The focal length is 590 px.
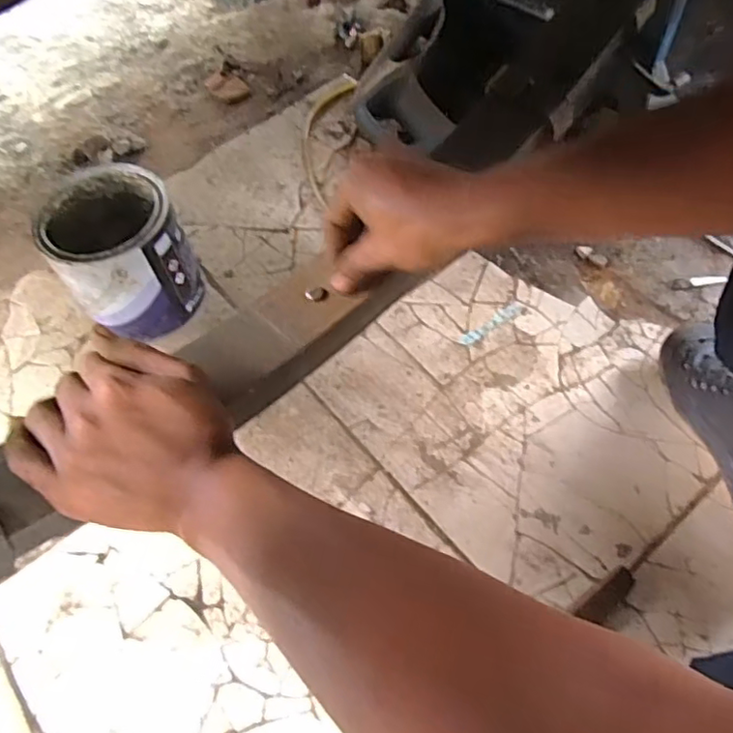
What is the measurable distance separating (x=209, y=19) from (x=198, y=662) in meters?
1.042

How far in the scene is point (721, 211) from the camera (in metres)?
0.321

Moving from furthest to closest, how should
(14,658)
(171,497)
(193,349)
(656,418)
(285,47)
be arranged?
(285,47) > (656,418) > (14,658) > (193,349) > (171,497)

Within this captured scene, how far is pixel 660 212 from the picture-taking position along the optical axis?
33.2 centimetres

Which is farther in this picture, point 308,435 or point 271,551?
point 308,435

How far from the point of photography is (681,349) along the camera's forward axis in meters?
0.644

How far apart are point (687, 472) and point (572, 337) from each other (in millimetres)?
198

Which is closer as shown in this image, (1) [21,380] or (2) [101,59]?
(1) [21,380]

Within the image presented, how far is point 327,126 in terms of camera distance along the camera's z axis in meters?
0.911

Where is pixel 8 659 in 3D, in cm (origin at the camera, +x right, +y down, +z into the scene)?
(-33.9, 27.6, 56.1)

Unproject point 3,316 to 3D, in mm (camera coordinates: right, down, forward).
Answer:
(-464, -64, 759)

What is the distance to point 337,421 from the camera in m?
0.679

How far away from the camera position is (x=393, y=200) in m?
0.378

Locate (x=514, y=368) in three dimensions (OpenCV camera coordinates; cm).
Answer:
(17.6, 0.3, 70.2)

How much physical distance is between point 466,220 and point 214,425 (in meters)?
0.196

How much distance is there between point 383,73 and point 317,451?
55.4 centimetres

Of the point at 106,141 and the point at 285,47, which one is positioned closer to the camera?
the point at 106,141

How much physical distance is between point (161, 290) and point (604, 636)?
598 mm

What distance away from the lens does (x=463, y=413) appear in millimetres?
676

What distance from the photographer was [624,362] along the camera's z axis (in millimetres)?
699

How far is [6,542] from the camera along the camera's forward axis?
31.2 cm

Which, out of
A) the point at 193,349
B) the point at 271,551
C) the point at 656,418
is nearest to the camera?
the point at 271,551

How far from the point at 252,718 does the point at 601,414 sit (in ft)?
1.531
